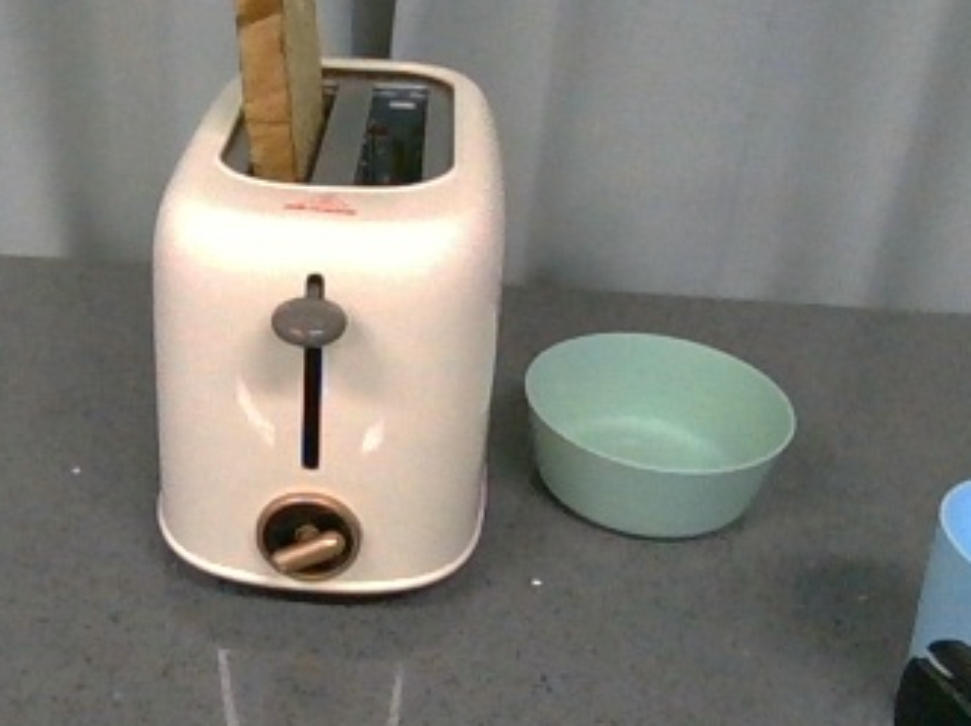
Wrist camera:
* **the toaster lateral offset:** Left: 5 millimetres
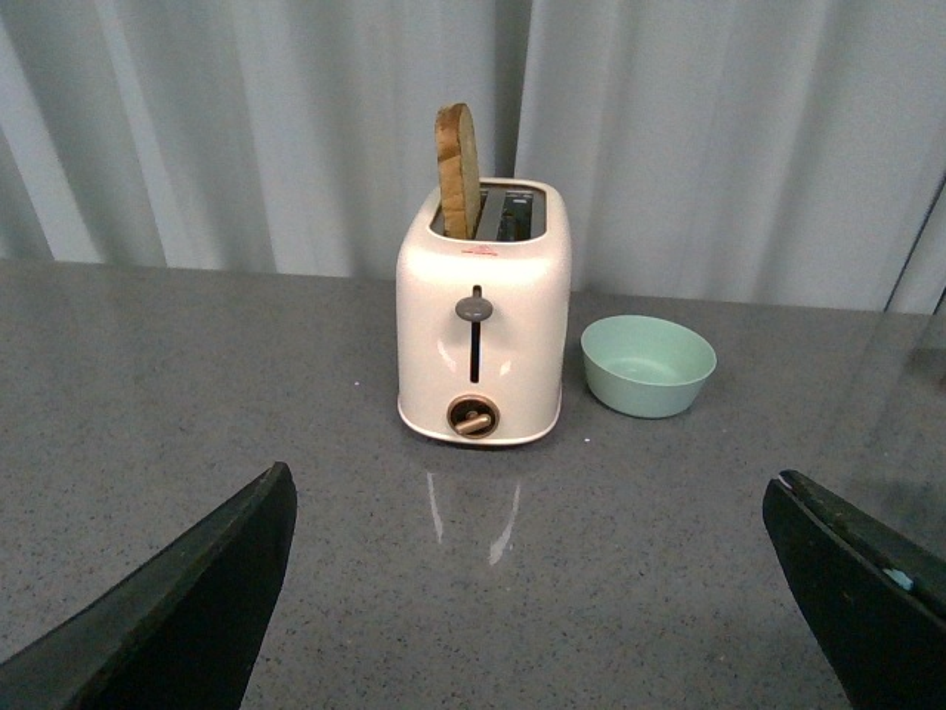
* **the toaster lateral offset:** Left: 3 millimetres
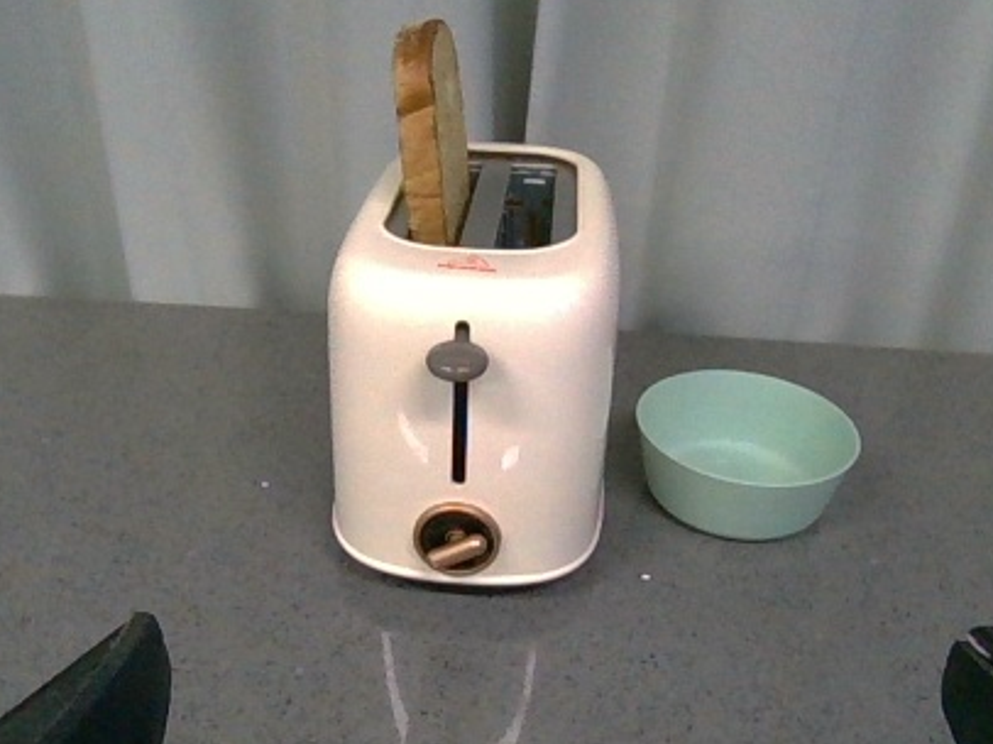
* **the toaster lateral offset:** Left: 5 millimetres
